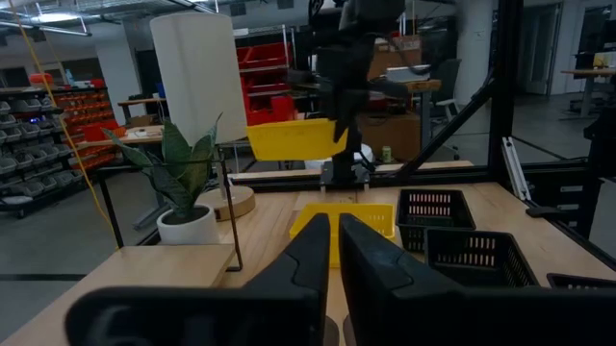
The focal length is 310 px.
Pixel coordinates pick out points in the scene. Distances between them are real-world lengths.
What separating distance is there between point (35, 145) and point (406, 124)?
13.365ft

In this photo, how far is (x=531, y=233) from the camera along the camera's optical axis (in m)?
0.537

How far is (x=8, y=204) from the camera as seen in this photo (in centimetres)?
318.3

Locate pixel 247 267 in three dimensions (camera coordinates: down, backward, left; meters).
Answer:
(0.150, -0.507, 0.102)

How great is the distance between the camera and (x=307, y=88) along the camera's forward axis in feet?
1.582

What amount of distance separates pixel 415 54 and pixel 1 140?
4.207 metres

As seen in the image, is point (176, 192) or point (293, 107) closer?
point (176, 192)

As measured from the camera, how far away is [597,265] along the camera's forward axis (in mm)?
441

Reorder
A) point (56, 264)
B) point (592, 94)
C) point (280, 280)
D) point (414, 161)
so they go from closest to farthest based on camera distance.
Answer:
point (280, 280), point (414, 161), point (56, 264), point (592, 94)

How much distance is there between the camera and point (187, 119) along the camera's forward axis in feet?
2.035

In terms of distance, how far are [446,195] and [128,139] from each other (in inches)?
100.75

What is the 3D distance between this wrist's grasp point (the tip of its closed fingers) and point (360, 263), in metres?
0.031

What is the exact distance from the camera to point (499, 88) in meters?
0.707

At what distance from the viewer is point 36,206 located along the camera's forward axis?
133.50 inches

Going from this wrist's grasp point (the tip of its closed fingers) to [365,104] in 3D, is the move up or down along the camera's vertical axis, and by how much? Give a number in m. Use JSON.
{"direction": "up", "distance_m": 0.127}

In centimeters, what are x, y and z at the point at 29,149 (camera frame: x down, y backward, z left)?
(-29.5, -345.6, 315.2)

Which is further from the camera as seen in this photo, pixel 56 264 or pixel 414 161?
pixel 56 264

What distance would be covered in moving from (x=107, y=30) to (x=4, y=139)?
7.163ft

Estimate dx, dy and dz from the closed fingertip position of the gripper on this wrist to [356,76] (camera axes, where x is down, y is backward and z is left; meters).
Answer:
(-0.163, -0.340, -0.057)

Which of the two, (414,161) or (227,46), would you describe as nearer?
(227,46)

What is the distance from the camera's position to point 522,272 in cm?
38.5

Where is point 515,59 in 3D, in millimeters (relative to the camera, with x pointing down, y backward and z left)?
(-260, -686, -457)

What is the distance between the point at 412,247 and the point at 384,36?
0.329 metres

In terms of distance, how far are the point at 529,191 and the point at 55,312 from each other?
2.974 ft

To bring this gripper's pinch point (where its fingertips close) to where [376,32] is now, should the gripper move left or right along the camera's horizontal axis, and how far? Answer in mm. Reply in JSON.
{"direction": "right", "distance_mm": 79}

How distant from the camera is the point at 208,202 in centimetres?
72.1

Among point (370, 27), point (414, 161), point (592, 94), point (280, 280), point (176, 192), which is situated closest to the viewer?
point (280, 280)
